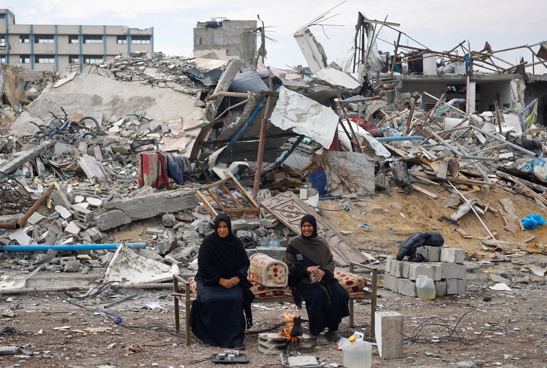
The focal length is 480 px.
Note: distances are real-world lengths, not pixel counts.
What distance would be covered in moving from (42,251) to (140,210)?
1736 millimetres

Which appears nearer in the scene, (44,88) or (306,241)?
(306,241)

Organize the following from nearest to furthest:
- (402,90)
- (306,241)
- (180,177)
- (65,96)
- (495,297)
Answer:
(306,241) → (495,297) → (180,177) → (65,96) → (402,90)

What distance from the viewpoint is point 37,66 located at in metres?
53.5

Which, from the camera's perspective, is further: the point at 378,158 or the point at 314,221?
the point at 378,158

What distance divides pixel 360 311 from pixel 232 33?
41.5 metres

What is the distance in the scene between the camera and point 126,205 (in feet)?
28.1

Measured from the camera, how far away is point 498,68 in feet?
73.7

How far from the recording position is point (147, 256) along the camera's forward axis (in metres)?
7.45

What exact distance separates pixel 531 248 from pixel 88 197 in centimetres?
879

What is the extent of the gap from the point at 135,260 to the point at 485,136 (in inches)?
549

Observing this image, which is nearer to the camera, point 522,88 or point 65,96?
point 65,96

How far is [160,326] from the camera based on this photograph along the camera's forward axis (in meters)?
4.75

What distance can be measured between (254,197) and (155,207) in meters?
1.89

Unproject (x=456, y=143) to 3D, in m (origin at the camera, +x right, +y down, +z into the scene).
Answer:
(5.07, -1.11, 13.20)

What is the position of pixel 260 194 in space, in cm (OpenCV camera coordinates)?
(-27, 22, 990)

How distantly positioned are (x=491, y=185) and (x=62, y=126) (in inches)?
445

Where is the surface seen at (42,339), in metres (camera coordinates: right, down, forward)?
(-2.02, 1.36, 4.18)

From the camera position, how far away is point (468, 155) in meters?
12.4

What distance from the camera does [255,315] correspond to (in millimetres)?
5297

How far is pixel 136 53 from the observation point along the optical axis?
19219mm

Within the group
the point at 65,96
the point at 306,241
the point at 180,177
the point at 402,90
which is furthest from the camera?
the point at 402,90

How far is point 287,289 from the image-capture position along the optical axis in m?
4.36
